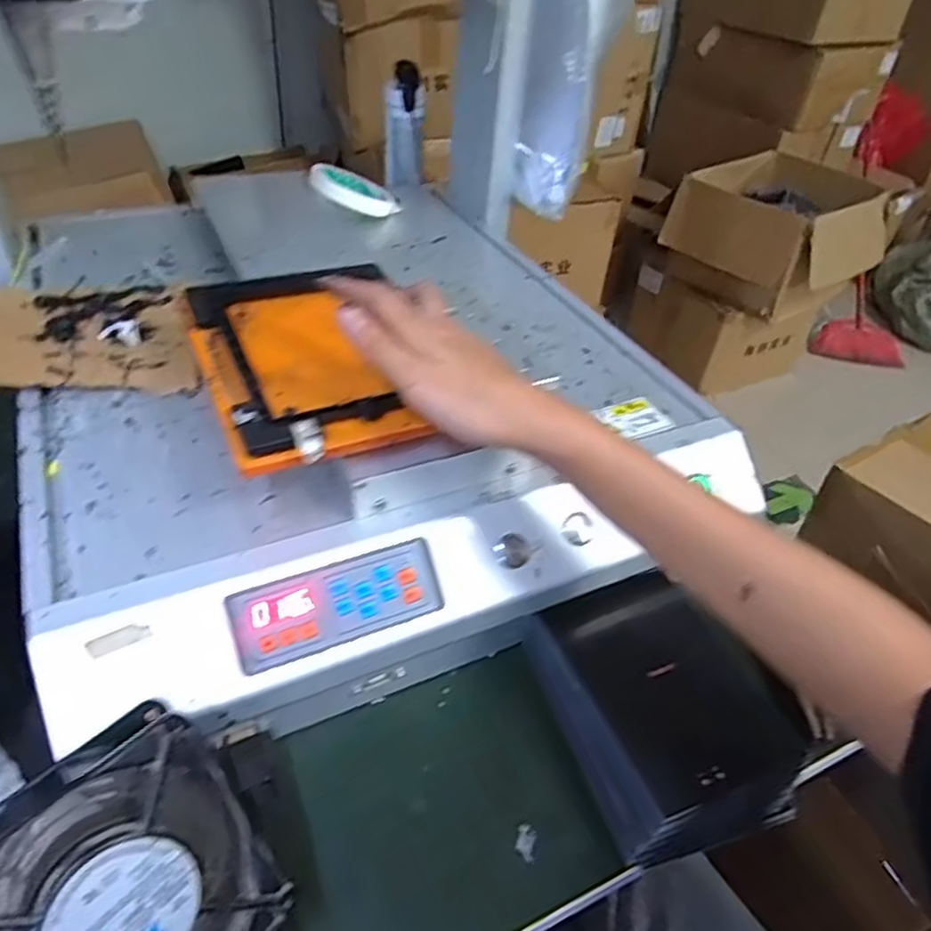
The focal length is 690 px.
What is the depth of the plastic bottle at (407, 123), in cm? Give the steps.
Opposite edges: (404, 59), (404, 187)
True size ~ 15.7 cm
Size in pixels = 187 - 59 = 128 px
Depth = focal length * true size / size in pixels = 690 * 15.7 / 128 = 84.6 cm
